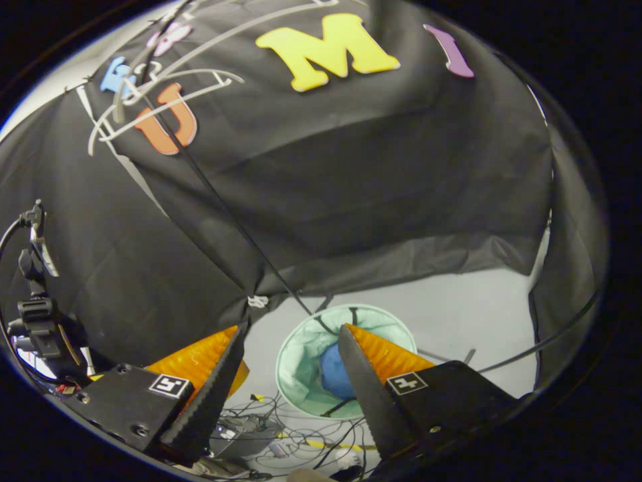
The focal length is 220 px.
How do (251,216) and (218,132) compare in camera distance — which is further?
(251,216)

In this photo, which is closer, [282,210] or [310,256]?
[282,210]

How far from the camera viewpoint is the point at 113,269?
64.5cm

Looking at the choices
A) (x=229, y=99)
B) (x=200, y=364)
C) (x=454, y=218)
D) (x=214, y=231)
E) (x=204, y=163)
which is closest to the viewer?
(x=200, y=364)

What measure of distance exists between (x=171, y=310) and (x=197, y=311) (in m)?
0.146

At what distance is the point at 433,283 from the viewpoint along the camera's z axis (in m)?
0.798

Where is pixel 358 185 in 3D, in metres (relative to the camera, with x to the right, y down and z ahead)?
(0.128, -0.210, 0.691)

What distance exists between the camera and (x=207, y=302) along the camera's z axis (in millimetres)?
985

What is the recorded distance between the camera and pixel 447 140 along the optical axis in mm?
534

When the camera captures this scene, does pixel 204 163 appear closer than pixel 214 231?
Yes

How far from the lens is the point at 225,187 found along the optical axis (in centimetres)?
69.9

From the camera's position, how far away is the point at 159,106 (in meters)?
0.419

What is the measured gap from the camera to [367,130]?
548 millimetres

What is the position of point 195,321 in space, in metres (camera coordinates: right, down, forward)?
(-0.657, 0.495, 0.932)

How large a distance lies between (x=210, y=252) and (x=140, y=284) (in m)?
0.421

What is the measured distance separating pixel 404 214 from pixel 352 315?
1.528ft

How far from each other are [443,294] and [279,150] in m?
0.841

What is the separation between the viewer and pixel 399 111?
487 millimetres

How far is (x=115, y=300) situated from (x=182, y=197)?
27.59 inches

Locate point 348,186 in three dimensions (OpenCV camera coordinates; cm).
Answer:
(9.5, -20.6, 69.7)

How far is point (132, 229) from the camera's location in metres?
0.670

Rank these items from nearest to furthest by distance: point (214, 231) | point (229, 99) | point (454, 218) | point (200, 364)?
point (200, 364) < point (229, 99) < point (454, 218) < point (214, 231)

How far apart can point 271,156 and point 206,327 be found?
1.034 metres
